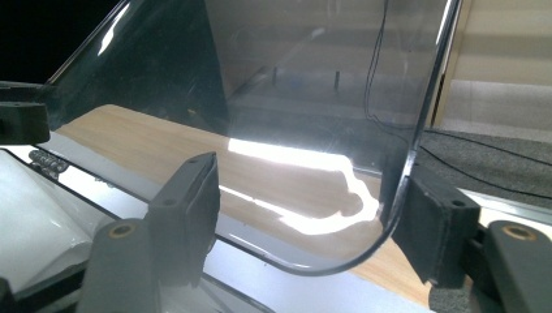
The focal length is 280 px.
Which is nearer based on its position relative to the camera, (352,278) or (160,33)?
(352,278)

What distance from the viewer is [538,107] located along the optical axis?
4.135 feet

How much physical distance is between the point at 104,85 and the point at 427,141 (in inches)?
50.07

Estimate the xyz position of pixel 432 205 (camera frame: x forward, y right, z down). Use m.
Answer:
(0.072, 0.040, 0.013)

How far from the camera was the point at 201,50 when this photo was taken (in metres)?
0.229

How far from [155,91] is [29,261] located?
16.8 cm

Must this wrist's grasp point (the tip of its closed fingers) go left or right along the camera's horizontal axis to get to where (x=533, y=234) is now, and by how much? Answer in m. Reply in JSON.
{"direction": "right", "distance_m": 0.050}

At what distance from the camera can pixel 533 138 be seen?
3.756ft

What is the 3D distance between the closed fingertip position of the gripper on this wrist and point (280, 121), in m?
0.088

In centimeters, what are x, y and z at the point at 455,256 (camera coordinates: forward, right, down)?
(7.0, 4.5, 2.5)

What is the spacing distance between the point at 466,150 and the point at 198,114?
1256 millimetres

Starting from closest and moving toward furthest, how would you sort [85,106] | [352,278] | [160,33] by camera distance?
[352,278] → [85,106] → [160,33]

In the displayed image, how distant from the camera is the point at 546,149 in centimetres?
109.8

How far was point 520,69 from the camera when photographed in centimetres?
98.6

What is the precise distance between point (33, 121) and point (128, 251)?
14.9 cm

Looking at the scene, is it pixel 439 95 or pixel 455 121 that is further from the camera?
pixel 455 121

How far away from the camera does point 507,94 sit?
1361 millimetres

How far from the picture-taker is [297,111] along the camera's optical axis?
19.6 cm

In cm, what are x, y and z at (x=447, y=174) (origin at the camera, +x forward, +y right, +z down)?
(107.4, 65.6, 7.0)

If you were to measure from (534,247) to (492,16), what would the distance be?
1191 mm

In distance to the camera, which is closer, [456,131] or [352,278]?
[352,278]

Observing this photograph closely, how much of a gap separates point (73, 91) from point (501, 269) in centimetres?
26.7

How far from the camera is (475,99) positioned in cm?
138.0

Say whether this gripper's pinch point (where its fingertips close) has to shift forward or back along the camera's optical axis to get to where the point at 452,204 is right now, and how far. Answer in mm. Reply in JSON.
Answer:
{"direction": "back", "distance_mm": 42}

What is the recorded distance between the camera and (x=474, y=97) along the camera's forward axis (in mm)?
1390

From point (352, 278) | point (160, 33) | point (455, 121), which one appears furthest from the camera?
point (455, 121)

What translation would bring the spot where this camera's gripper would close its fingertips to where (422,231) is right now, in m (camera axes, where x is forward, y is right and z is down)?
(-0.036, 0.031, 0.014)
